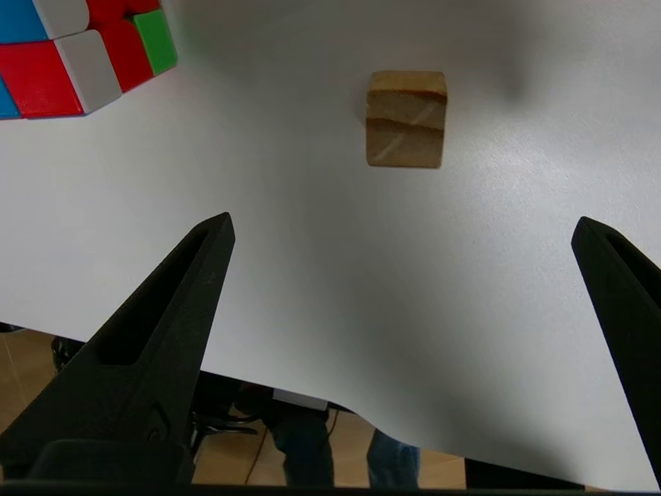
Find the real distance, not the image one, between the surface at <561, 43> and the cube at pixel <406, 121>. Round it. About 6 cm
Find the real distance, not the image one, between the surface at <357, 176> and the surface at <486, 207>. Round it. About 5 cm
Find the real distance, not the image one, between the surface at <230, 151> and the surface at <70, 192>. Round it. About 8 cm
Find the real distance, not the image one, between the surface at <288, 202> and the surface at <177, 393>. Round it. About 11 cm
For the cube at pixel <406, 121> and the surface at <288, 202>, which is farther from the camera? The surface at <288, 202>
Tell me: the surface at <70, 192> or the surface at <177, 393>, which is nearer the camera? The surface at <177, 393>
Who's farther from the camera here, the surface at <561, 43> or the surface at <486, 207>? The surface at <486, 207>
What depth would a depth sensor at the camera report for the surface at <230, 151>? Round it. About 18 cm
